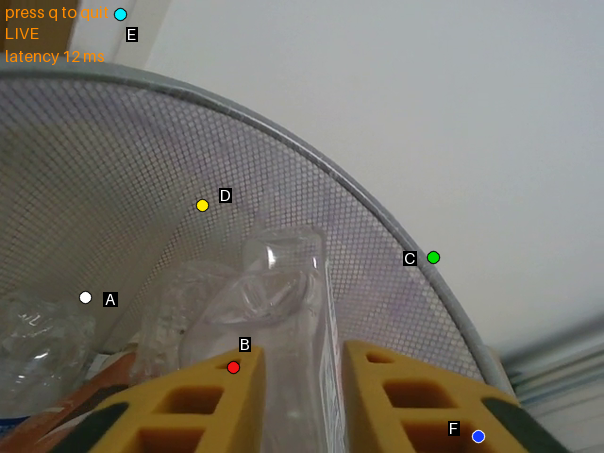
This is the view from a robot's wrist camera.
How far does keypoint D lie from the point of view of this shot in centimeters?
21.1
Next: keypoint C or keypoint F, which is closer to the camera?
keypoint F
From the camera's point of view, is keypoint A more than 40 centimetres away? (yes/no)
no
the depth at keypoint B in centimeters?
8.0
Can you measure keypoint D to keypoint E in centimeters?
23.7
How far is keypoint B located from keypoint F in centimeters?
4.8
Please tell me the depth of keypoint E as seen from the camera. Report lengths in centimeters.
32.7
